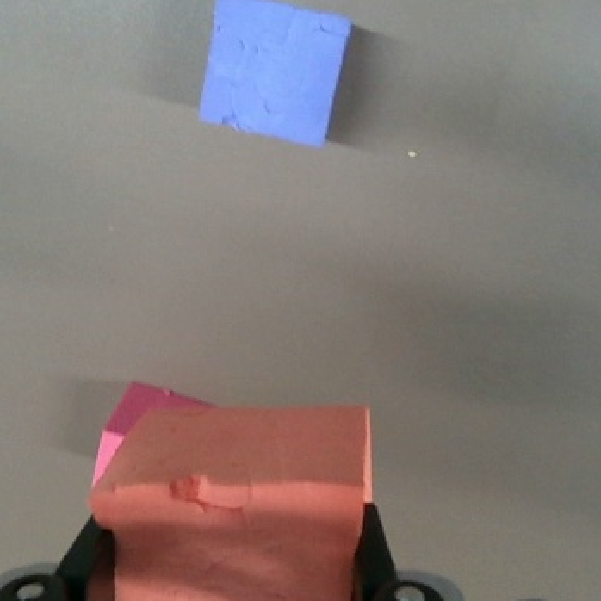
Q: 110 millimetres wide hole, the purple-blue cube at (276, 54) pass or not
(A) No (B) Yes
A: (B)
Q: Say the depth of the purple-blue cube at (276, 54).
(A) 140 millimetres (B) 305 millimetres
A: (B)
